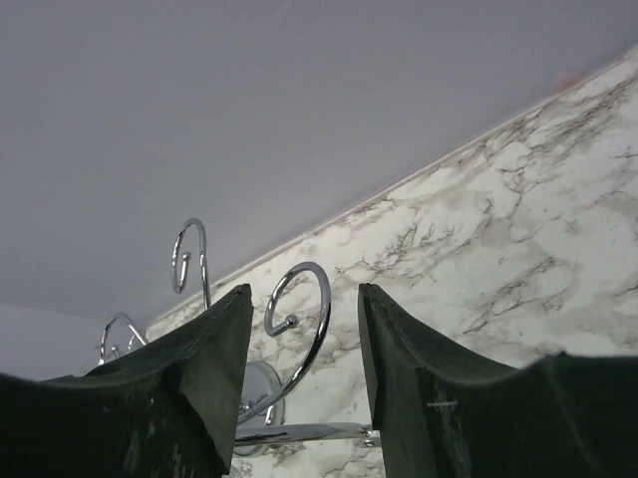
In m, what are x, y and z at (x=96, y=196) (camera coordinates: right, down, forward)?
(-0.337, -0.068, 0.578)

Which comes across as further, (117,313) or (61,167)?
(117,313)

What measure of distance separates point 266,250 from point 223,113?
1.106ft

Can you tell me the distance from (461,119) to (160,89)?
0.36 m

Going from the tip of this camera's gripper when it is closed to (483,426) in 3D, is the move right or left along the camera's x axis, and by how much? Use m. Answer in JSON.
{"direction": "right", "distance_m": 0.025}

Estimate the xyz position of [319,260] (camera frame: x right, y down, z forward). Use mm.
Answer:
(-4, 31, 656)

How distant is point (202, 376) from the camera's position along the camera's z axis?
90mm

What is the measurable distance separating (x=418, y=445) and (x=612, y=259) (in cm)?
40.8

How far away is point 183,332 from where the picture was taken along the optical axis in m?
0.10

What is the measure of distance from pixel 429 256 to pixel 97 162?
1.510 feet

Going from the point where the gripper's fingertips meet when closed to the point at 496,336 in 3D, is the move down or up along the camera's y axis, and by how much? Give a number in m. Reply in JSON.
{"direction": "down", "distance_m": 0.084}

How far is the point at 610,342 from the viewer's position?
14.01 inches

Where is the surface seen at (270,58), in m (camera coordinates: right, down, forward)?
(-0.054, -0.193, 0.408)

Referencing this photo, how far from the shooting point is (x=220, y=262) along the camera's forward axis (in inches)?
30.94

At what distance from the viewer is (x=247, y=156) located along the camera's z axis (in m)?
0.53

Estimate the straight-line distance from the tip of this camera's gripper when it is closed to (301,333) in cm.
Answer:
49.7

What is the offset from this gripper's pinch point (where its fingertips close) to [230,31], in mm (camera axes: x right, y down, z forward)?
(-84, -226, 231)

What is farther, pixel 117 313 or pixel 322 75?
pixel 117 313

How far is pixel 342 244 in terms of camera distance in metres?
0.63

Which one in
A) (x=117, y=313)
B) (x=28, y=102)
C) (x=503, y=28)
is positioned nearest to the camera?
(x=503, y=28)

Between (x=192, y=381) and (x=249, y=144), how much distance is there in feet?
1.52

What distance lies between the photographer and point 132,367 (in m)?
0.07

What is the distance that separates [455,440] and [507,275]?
429 millimetres

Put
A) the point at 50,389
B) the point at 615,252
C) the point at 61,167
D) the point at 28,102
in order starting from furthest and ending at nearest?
1. the point at 61,167
2. the point at 28,102
3. the point at 615,252
4. the point at 50,389

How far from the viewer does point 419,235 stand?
536 millimetres

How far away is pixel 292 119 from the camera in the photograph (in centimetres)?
48.4
